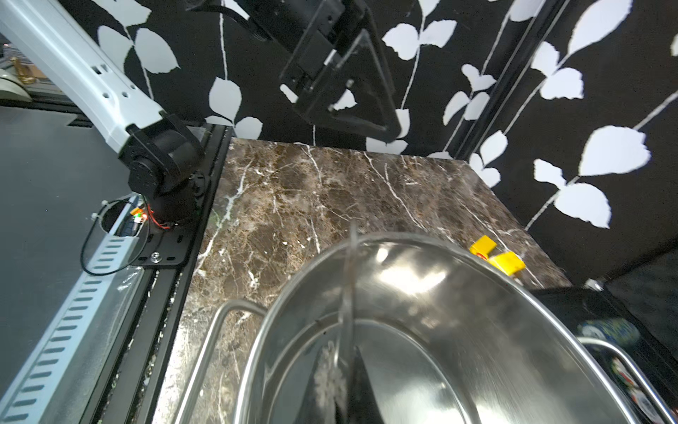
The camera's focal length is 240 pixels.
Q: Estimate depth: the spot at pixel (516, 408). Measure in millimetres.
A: ~227mm.
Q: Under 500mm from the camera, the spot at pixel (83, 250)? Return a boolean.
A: True
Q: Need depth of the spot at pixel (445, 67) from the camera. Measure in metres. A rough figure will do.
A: ~0.62m.
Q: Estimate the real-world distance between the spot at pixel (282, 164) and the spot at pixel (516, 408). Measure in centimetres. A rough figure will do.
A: ~53cm.
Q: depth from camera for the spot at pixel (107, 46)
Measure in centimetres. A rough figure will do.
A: ~49cm.
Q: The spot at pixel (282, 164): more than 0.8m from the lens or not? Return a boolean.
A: False
